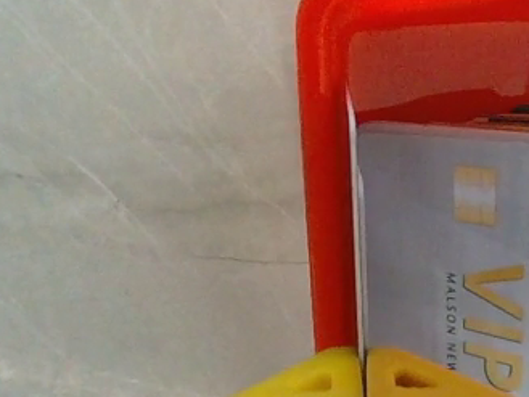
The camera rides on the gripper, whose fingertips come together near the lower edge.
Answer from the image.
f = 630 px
Input: Which vertical adjustment, up or down in the camera picture, aims the jaws straight at the cards @ (491, 243)?
Output: up
Input: How far must I push the gripper forward so the fingertips line up with the cards @ (491, 243)?
Output: 1.6 cm
Input: Tell me whether the cards @ (491, 243) sits left of the fingers.
Output: no
